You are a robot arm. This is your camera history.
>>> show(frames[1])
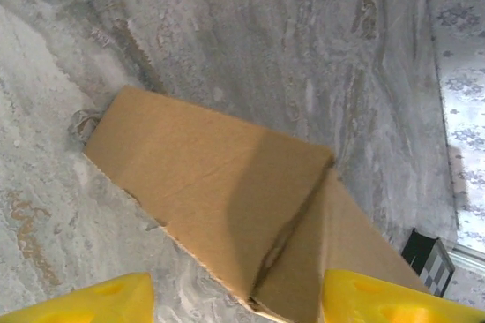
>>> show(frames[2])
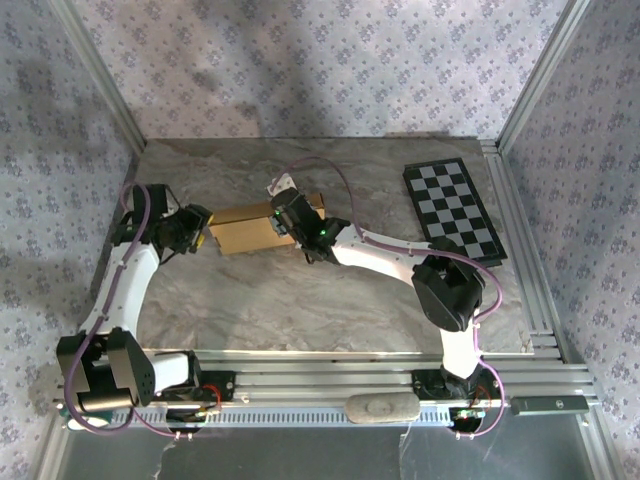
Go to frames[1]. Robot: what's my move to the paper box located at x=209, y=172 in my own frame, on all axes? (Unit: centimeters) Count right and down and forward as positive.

(-1.0, -1.0, 4.8)

